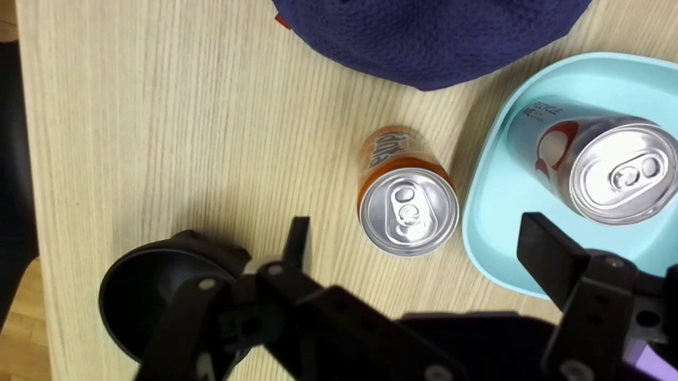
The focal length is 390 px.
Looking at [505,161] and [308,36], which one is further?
[505,161]

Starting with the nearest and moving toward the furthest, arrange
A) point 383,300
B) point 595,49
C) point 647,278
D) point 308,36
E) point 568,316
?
point 568,316
point 647,278
point 308,36
point 595,49
point 383,300

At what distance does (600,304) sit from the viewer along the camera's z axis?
93 mm

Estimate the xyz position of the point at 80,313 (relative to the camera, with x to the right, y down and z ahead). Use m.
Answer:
(-0.264, 0.124, 0.394)

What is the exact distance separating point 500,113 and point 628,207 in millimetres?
105

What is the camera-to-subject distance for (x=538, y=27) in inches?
8.09

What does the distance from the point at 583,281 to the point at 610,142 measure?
120 millimetres

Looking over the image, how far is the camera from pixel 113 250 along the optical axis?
0.366 metres

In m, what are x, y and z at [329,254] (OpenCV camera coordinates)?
(-0.011, 0.057, 0.351)

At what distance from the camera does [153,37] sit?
298mm

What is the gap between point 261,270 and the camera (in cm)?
11.5

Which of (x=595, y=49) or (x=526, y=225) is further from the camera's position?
(x=595, y=49)

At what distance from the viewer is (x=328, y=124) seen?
12.29 inches

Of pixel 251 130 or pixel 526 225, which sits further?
pixel 251 130

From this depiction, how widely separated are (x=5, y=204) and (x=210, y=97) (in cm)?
28.1

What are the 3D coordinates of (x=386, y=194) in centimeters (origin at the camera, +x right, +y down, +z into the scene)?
(2.4, 0.2, 20.9)

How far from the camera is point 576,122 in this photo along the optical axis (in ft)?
0.703

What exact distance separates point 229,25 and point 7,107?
255 mm

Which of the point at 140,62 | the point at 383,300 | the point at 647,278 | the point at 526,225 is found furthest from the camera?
the point at 383,300

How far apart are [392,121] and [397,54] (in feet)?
0.250

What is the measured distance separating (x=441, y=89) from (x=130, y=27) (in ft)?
0.797

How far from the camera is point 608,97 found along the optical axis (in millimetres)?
289

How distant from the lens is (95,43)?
303mm
